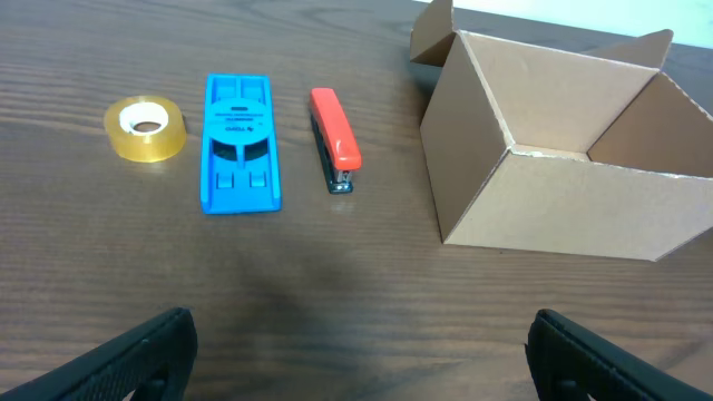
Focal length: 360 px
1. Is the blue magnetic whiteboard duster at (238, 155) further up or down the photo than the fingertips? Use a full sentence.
The blue magnetic whiteboard duster at (238, 155) is further up in the photo.
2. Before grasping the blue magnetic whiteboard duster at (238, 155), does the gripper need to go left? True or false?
True
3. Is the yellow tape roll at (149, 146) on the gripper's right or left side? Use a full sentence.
For alignment with the yellow tape roll at (149, 146), the direction of travel is left.
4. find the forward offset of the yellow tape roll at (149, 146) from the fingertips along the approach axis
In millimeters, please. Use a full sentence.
The forward distance from the fingertips along the gripper's pointing direction to the yellow tape roll at (149, 146) is 177 millimeters.
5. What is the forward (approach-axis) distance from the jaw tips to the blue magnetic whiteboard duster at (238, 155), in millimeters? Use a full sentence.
Measured along the approach axis, the fingertips are short of the blue magnetic whiteboard duster at (238, 155) by 178 millimeters.
